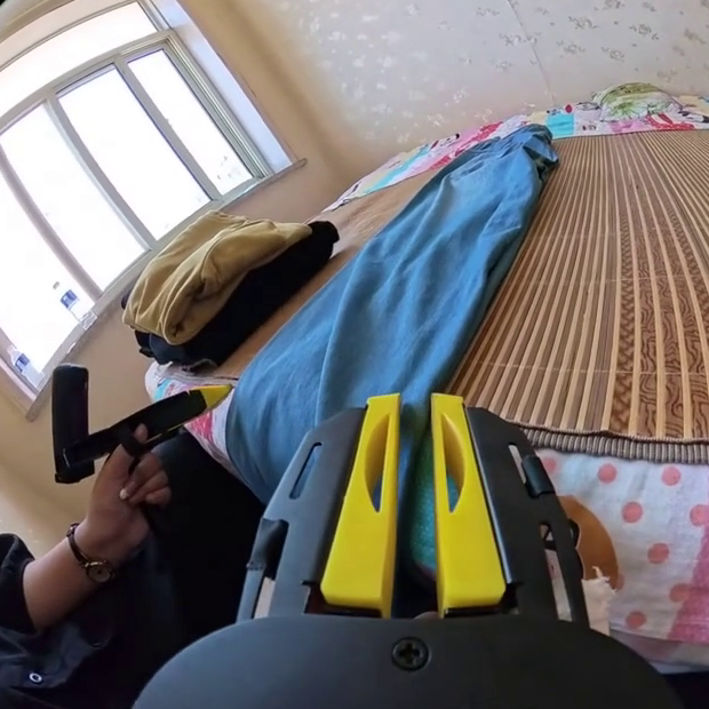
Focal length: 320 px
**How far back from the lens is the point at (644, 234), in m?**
approximately 0.202 meters

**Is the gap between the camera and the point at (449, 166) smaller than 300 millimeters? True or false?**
false

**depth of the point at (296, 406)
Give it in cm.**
approximately 25.1 centimeters

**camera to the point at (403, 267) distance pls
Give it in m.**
approximately 0.335 meters

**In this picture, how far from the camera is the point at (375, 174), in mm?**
approximately 1445 millimeters

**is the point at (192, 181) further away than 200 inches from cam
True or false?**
false

